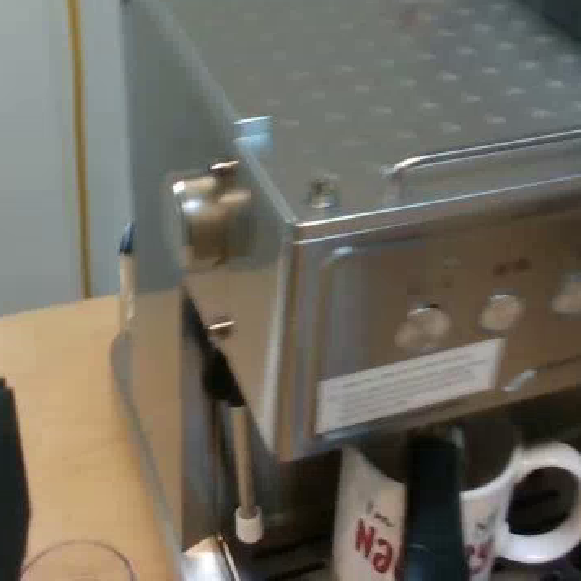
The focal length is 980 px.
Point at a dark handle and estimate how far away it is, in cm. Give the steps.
Pixel: (430, 516)
Edge pixels: (407, 507), (459, 507)
Size in the image = 459 - 407 = 52 px
Physical size: about 1.9 cm
Depth = focal length * physical size / size in the image = 980 * 1.9 / 52 = 35.8 cm
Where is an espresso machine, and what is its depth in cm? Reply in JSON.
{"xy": [407, 126], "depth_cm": 34.0}
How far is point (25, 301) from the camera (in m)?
1.123
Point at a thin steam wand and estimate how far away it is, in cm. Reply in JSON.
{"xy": [241, 451], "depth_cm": 46.1}
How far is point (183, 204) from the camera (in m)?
0.358
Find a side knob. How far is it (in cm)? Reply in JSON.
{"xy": [209, 215], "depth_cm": 35.4}
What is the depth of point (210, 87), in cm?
35.8
